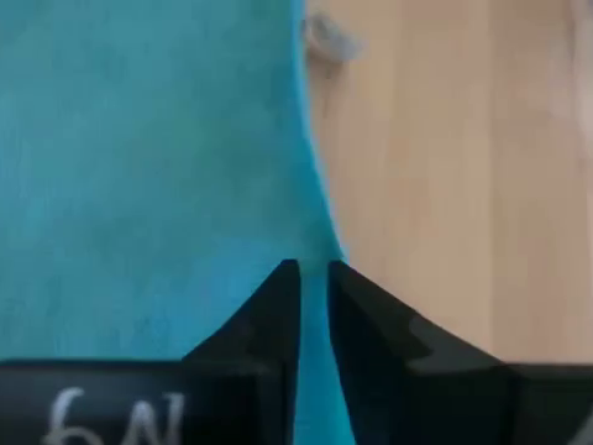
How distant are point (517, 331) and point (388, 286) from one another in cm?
5.3

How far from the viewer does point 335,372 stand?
12.0 centimetres

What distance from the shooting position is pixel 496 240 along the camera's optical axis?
0.159m

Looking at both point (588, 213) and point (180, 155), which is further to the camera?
point (588, 213)

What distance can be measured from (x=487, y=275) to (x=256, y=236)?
0.089m

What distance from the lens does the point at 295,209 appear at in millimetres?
132

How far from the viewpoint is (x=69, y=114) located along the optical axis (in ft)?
0.390

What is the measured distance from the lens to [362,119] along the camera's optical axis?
0.509 feet

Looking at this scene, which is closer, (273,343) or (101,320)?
(273,343)

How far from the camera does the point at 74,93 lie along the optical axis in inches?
4.77

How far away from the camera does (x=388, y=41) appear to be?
17.1 cm

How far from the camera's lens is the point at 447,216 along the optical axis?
155mm

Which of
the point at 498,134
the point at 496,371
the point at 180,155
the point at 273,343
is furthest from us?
the point at 498,134

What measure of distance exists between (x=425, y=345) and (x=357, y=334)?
1.7cm

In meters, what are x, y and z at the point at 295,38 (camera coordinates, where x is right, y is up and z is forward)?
(0.000, 0.069, 0.152)

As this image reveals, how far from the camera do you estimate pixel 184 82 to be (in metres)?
0.134

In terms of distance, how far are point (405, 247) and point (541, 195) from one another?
7.2 cm

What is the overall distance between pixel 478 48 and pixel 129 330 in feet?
0.611

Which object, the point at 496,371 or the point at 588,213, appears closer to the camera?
the point at 496,371

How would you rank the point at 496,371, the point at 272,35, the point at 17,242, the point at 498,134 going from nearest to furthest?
the point at 496,371
the point at 17,242
the point at 272,35
the point at 498,134

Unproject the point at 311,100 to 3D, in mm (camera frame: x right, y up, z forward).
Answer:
(5, 45, 150)

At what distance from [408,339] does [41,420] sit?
52mm

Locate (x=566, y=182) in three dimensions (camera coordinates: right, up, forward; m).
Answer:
(0.116, 0.017, 0.180)
